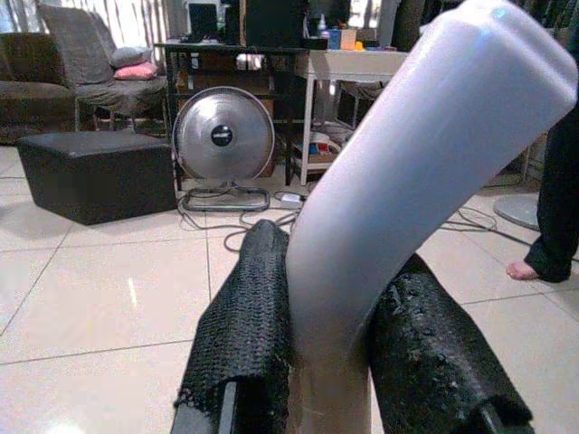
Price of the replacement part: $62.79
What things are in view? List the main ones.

Fan, black ottoman, chair, sofa, tables, cables, cushions, white cylindrical object, part of a person

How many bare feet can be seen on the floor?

There is one bare foot visible.

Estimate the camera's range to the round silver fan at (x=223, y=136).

143.0 centimeters

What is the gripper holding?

A smooth, white, bent cylindrical object

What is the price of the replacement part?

$62.79

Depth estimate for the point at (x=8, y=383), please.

77.4 centimeters

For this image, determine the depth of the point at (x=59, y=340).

87.6 centimeters

